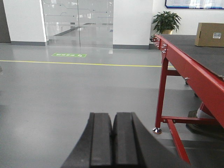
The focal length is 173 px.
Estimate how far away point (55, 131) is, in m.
1.467
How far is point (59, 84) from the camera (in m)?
2.347
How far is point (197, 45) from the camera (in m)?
1.199
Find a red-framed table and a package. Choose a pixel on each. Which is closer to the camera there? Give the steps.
Red-framed table: at (182, 59), depth ≈ 93.3 cm
Package: at (210, 34), depth ≈ 115.5 cm
Depths: 93.3 < 115.5
Closer: red-framed table
